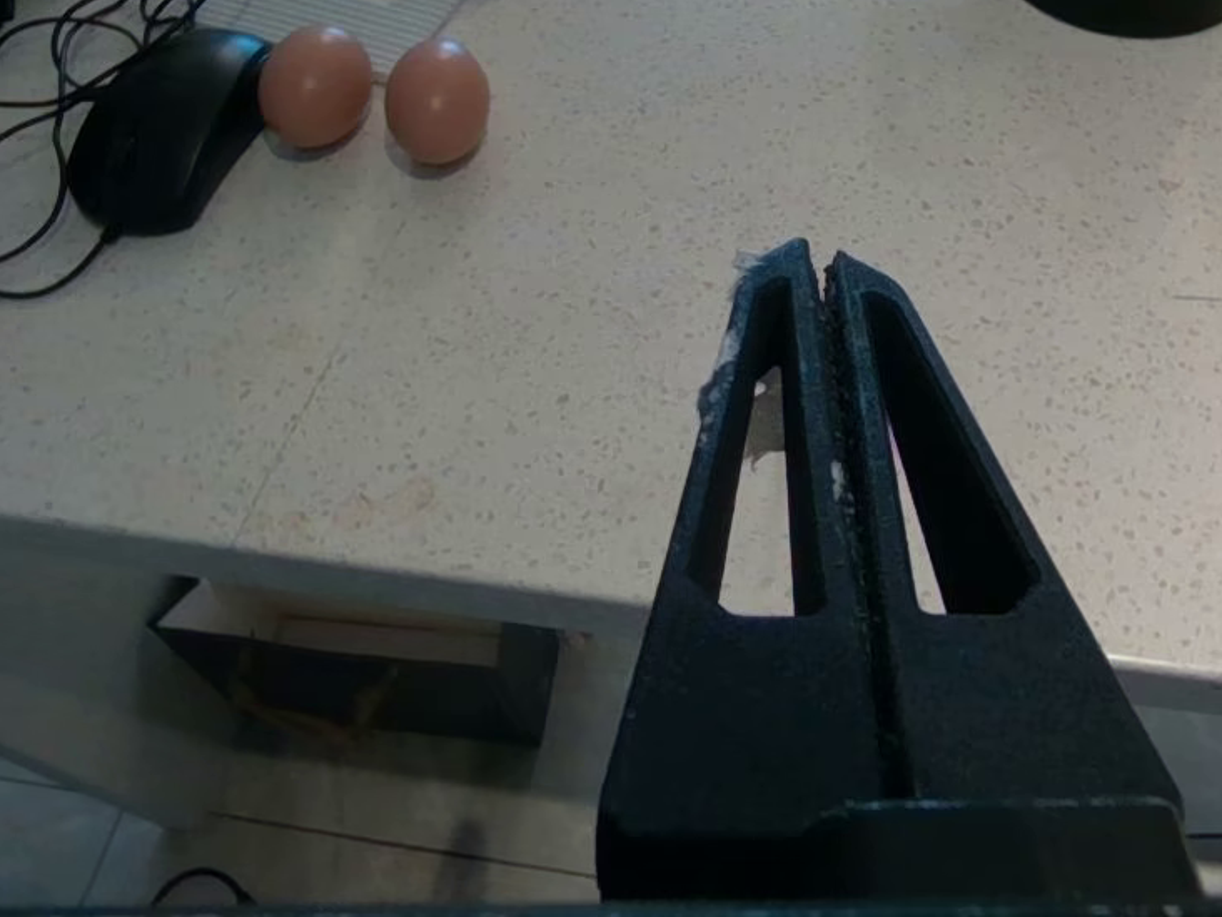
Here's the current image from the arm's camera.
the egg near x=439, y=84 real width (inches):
1.7
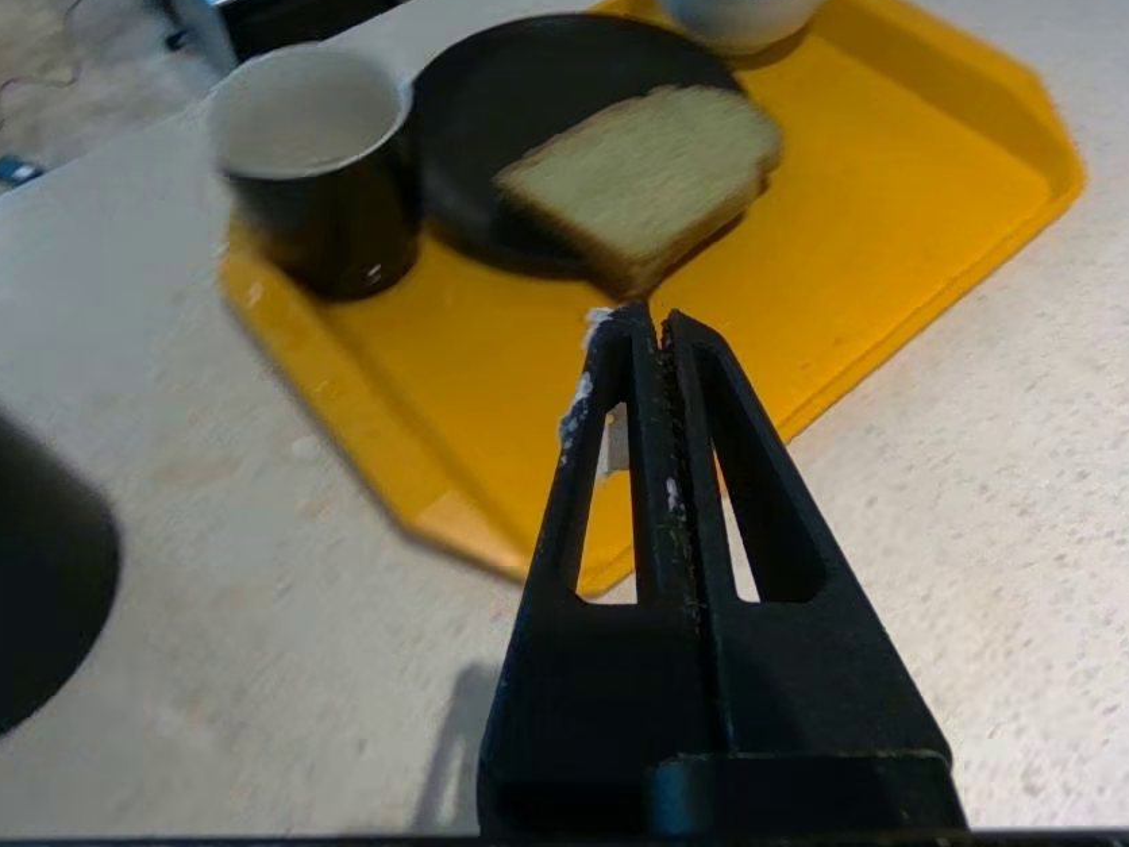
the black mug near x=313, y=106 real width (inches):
3.0
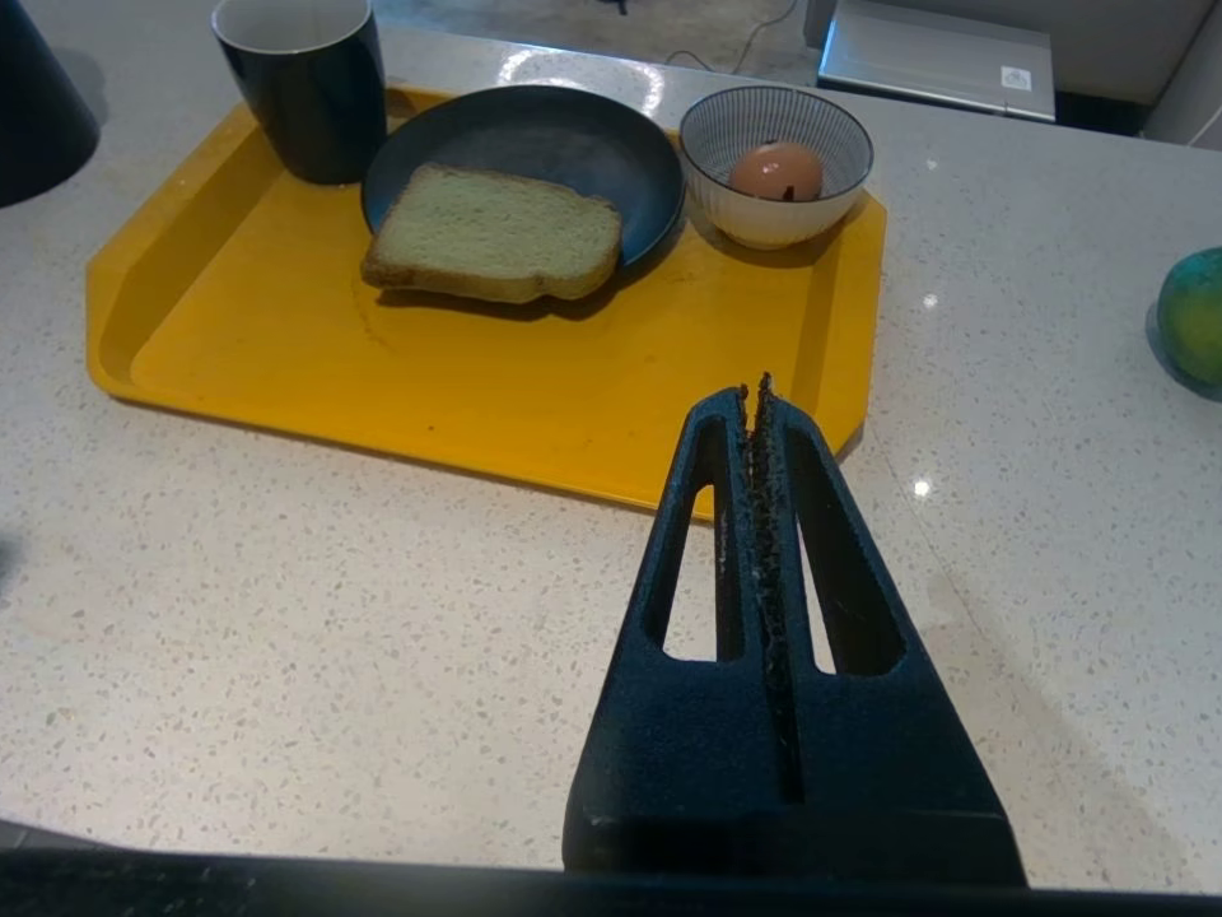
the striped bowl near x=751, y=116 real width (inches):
4.4
